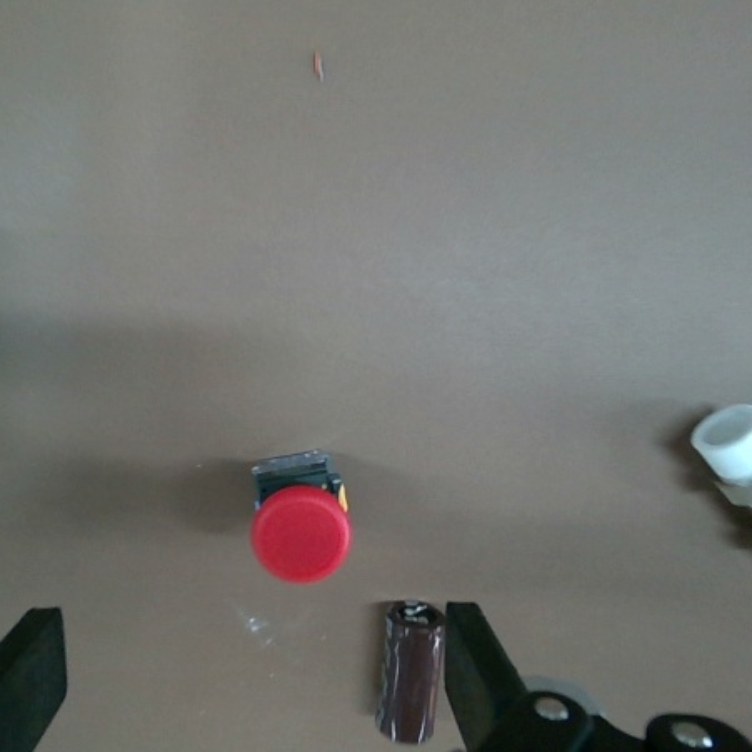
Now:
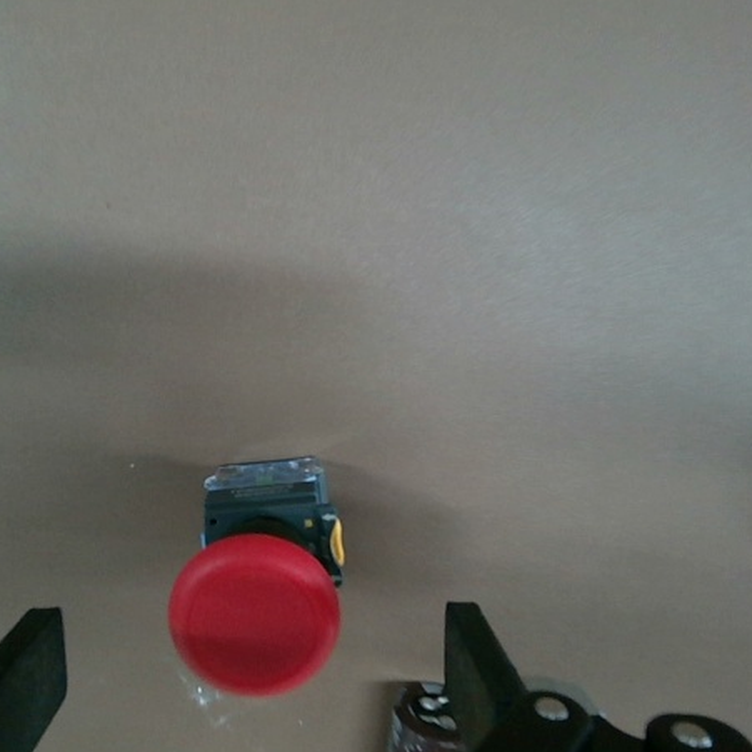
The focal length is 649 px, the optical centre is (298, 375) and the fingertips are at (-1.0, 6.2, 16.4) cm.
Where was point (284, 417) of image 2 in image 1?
[298, 425]
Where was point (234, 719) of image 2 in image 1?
[278, 638]
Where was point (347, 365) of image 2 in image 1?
[338, 387]
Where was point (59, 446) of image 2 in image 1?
[148, 455]
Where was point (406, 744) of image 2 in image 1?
[396, 635]
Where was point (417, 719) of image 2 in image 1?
[403, 619]
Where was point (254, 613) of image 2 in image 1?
[302, 529]
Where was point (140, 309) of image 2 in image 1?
[199, 360]
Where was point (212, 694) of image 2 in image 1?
[261, 622]
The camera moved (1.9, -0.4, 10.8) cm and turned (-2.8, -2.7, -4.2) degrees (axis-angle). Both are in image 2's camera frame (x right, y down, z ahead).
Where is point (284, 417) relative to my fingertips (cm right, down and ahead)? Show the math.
Match in image 1: (298, 425)
Lens distortion: small
Corrected for the turn = (298, 425) rotated by (2.8, 2.7, 4.2) degrees = (326, 394)
Shift in x = 326 - 284 = 42 px
Pixels from centre = 326 - 298 = 28 px
Depth = (focal length * move right - pixels from centre * move ahead) / shift = (649 * 1.9 - 28 * 10.8) / 42 = (1233.1 - 302.4) / 42 = 930.7 / 42 = 22.2 cm
Right of the camera = (x - centre x) * depth / focal length = (284 - 298) * 22.2 / 649 = -0.5 cm
Down from the camera = (y - centre y) * depth / focal length = (417 - 375) * 22.2 / 649 = 1.4 cm
Offset = (right, down, depth) - fingertips = (-0.5, 1.4, 22.2) - (-1.0, 6.2, 16.4) = (0.5, -4.8, 5.8) cm
Would closing now pinch that exact spot? no
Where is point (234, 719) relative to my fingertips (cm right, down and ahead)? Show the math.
Match in image 1: (278, 638)
Lens distortion: small
Corrected for the turn = (278, 638) rotated by (2.8, 2.7, 4.2) degrees = (291, 601)
Shift in y = 601 - 719 = -118 px
Pixels from centre = 601 - 375 = 226 px
Depth = (focal length * move down - pixels from centre * move ahead) / shift = (649 * (-0.4) - 226 * 10.8) / (-118) = (-259.6 - 2440.8) / (-118) = -2700.4 / (-118) = 22.9 cm
Right of the camera: about -2.3 cm
Down from the camera: about 12.3 cm
Offset = (right, down, depth) - fingertips = (-2.3, 12.3, 22.9) - (-1.0, 6.2, 16.4) = (-1.3, 6.1, 6.5) cm
Would closing now pinch that exact spot? no
